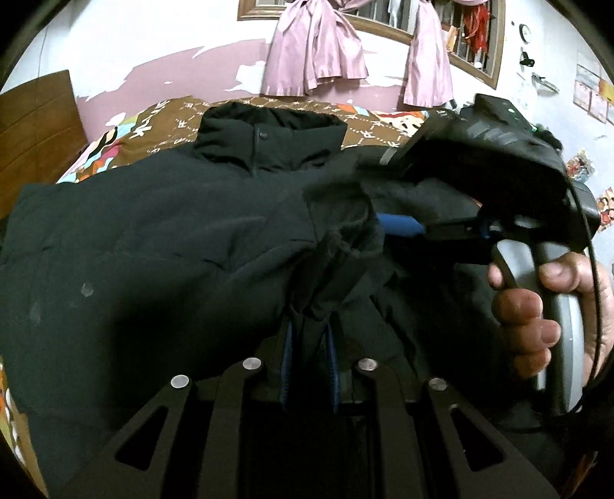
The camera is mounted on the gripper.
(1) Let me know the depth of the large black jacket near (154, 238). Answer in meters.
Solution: 0.173 meters
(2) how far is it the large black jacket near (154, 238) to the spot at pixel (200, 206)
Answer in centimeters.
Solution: 5.8 centimeters
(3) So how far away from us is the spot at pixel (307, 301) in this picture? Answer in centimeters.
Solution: 11.8 centimeters
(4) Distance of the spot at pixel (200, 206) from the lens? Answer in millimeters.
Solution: 211 millimeters
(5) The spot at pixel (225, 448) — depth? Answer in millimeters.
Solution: 41 millimeters
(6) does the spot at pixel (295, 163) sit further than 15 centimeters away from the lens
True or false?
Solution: True
